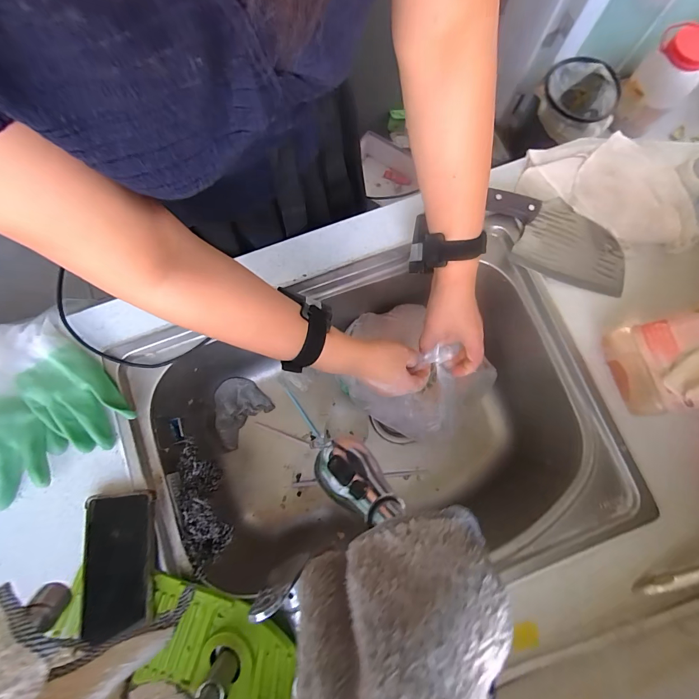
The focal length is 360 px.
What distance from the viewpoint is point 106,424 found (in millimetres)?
446

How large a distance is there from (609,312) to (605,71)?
103.0 cm

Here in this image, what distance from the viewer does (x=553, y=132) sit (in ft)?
3.56

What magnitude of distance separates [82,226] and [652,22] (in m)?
1.62

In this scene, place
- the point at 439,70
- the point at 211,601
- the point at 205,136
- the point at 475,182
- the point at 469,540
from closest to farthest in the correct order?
the point at 469,540 < the point at 205,136 < the point at 439,70 < the point at 475,182 < the point at 211,601

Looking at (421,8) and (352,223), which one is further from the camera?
(352,223)

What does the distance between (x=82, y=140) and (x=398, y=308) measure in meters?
0.47

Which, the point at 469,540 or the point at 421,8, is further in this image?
the point at 421,8

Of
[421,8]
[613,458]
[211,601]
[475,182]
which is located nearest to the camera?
[421,8]

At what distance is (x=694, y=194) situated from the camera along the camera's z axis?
491mm

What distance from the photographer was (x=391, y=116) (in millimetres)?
1233

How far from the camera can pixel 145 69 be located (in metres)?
0.16

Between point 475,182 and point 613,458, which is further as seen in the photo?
point 613,458

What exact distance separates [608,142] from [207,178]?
53.2 cm

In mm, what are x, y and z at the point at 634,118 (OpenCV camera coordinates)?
(1039, -842, 1310)

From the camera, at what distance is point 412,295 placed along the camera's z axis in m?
0.58

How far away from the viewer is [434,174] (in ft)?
1.15

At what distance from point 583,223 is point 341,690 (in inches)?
21.91

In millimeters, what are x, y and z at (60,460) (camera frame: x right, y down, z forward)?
(-354, 135, 445)

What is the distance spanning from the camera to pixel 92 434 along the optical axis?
42.9 centimetres

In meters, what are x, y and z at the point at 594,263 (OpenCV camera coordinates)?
(0.330, -0.117, 0.485)

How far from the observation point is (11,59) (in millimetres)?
138

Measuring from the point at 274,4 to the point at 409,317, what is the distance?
0.45 meters
